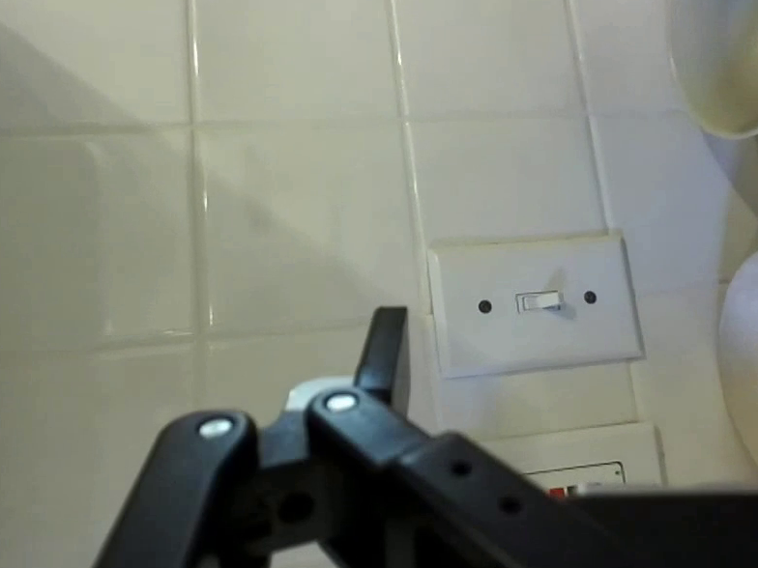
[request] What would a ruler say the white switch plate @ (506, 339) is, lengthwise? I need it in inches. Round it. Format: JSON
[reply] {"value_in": 4}
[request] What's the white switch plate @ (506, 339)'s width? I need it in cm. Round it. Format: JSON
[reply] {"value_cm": 7}
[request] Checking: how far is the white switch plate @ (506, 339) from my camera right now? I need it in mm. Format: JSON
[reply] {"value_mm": 376}
